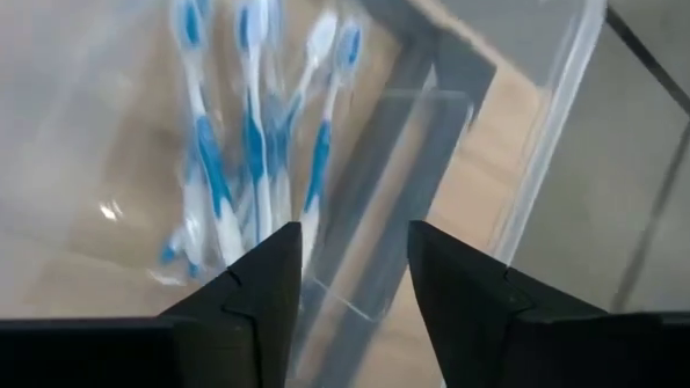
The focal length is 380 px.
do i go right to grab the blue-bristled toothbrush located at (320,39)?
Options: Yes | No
No

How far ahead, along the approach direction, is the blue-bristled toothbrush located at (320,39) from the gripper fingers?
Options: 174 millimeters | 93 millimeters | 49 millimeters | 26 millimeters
174 millimeters

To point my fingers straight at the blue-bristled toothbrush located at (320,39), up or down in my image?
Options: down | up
up

